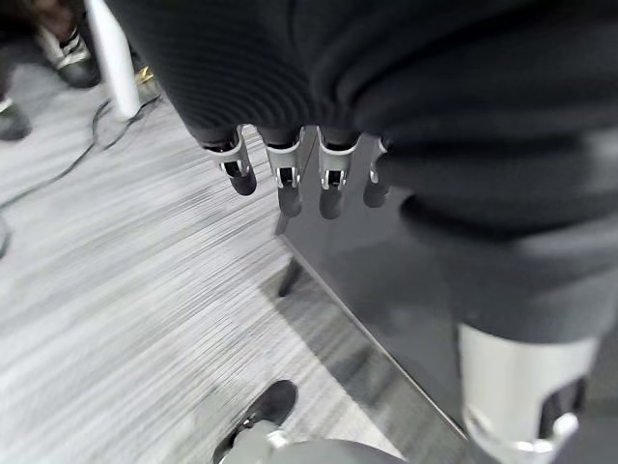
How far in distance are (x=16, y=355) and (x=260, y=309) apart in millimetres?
418

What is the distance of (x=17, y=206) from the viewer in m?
0.62

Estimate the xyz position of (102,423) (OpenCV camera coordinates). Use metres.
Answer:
(-0.351, 0.287, 0.502)

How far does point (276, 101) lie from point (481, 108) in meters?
0.05

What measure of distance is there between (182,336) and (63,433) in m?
0.22

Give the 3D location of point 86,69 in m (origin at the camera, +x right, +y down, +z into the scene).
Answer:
(-0.540, -0.430, 0.715)

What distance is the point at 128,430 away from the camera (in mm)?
505

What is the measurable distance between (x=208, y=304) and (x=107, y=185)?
14.53 inches

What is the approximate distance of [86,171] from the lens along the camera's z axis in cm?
69.5

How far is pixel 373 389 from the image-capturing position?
2.078 feet

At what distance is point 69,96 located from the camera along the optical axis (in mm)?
758

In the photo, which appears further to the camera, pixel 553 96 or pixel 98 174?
pixel 98 174

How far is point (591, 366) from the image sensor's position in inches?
10.41

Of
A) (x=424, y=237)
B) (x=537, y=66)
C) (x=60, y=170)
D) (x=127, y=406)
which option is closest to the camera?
(x=537, y=66)

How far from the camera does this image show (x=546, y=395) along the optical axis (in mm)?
73

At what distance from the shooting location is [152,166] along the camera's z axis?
74.7 centimetres

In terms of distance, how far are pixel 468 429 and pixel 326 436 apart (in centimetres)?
55.7

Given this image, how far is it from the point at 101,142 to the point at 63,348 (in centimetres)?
47.9

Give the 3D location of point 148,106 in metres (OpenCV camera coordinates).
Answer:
(-0.448, -0.386, 0.817)

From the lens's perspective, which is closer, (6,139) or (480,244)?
(480,244)

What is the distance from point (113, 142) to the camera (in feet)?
2.43

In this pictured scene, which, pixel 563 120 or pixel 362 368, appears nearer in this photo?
pixel 563 120

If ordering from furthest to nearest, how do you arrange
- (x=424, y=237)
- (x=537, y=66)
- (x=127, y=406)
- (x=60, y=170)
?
(x=60, y=170), (x=127, y=406), (x=424, y=237), (x=537, y=66)
